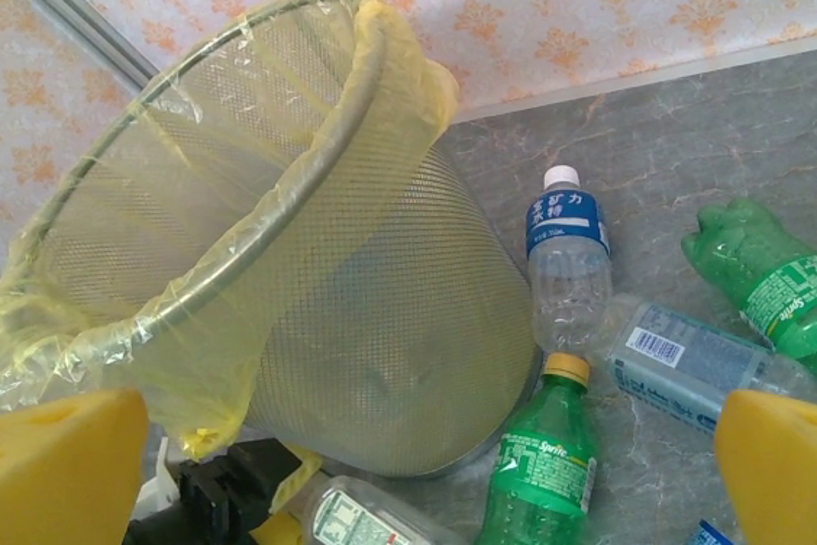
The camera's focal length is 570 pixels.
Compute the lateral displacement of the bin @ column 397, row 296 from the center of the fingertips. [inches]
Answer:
0.7 in left.
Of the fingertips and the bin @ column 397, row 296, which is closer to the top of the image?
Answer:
The bin @ column 397, row 296.
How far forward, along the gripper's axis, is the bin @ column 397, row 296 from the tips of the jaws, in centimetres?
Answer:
17.5 cm.
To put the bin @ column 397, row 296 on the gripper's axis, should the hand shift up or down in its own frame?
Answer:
Down.
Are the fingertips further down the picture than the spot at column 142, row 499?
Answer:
No.
